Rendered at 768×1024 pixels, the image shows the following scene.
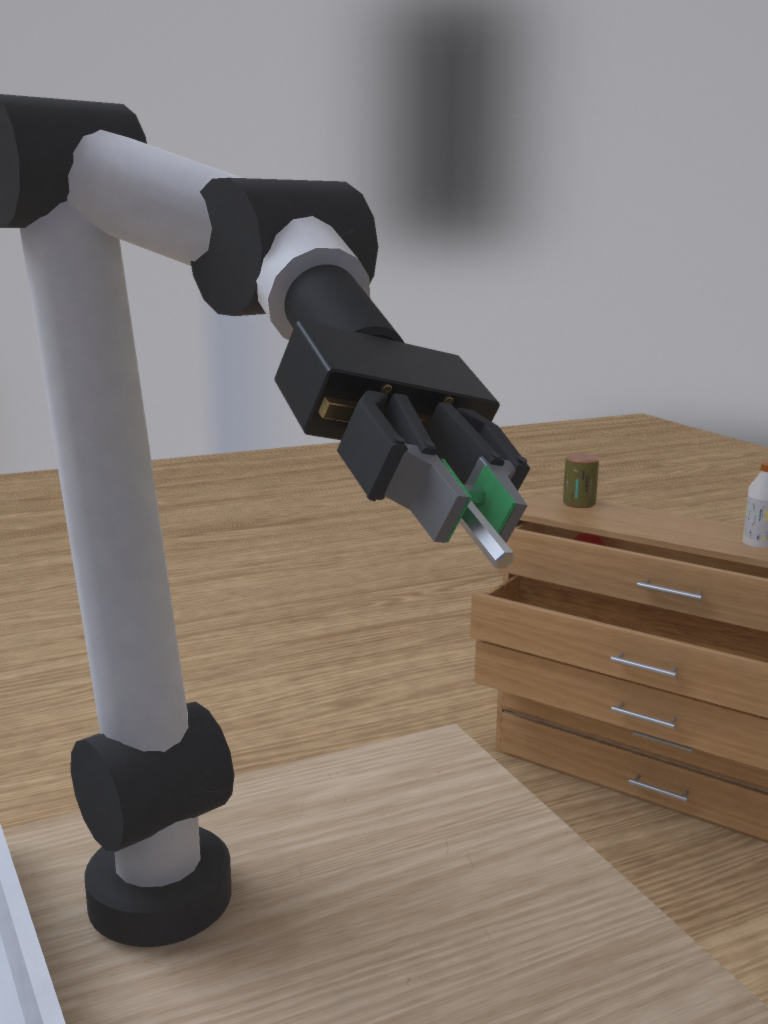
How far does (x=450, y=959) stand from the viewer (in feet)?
2.217

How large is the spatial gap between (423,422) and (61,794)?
1.973 meters

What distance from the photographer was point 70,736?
2418 mm

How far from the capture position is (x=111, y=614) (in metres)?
0.651

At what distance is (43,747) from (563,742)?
1216mm

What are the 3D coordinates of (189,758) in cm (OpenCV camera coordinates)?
(-13.2, 16.7, 67.8)

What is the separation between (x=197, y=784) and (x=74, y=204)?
0.384 metres

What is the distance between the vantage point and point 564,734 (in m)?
2.232

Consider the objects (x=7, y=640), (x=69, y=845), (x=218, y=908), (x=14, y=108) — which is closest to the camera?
(x=14, y=108)

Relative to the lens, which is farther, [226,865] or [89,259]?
[226,865]

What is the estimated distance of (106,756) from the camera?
65.4 centimetres

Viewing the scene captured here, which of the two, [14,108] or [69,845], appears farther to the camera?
[69,845]

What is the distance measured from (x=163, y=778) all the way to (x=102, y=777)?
0.129 ft

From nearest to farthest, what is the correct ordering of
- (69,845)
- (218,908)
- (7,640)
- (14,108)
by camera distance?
(14,108) < (218,908) < (69,845) < (7,640)

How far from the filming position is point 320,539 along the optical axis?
12.740ft

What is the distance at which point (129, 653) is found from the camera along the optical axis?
2.148 ft

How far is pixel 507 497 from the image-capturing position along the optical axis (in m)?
0.412

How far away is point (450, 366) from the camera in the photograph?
0.495 metres

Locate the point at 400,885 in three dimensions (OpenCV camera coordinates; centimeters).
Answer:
(1.2, 28.0, 74.9)

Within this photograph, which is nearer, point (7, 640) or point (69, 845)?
point (69, 845)

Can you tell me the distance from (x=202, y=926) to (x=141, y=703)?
0.168 meters

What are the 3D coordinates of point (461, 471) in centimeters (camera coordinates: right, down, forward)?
(3.5, -1.8, 44.5)

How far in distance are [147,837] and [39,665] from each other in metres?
2.272
